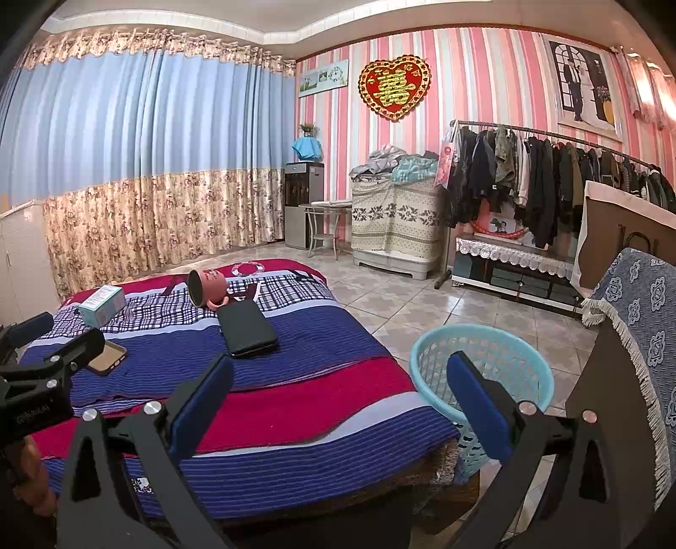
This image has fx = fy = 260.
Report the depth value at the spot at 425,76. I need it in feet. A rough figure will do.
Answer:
6 feet
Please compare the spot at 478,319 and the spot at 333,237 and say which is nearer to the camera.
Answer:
the spot at 478,319
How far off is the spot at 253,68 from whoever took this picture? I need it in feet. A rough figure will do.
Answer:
7 feet
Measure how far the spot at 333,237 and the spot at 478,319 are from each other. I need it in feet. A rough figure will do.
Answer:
6 feet
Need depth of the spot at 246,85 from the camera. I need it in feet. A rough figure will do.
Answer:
7 feet
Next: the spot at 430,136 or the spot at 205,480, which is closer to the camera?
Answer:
the spot at 205,480
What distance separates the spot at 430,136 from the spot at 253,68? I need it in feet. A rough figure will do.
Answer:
7 feet
